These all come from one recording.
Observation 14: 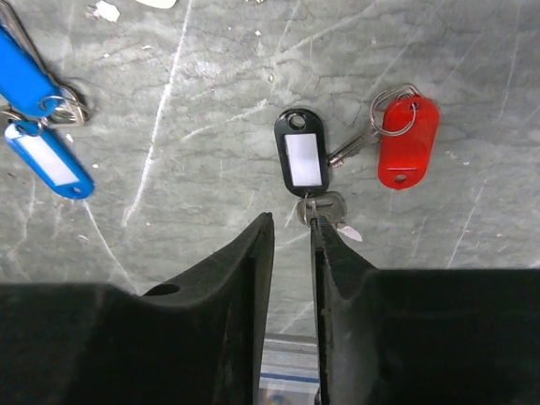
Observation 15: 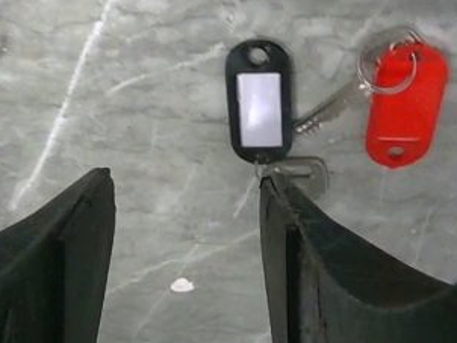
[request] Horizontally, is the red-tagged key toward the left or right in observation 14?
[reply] right
